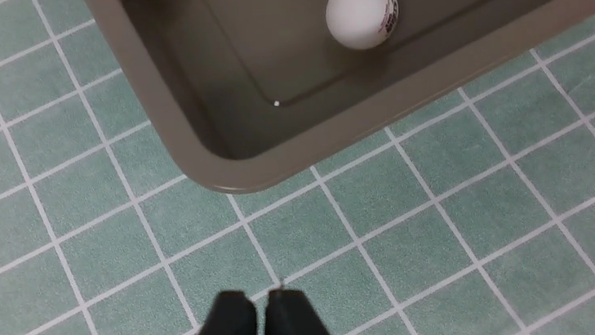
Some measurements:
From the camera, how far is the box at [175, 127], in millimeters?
320

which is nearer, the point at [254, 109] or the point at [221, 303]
point at [221, 303]

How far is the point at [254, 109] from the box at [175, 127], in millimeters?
105

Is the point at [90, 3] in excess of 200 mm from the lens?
yes

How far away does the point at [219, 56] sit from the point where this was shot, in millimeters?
433

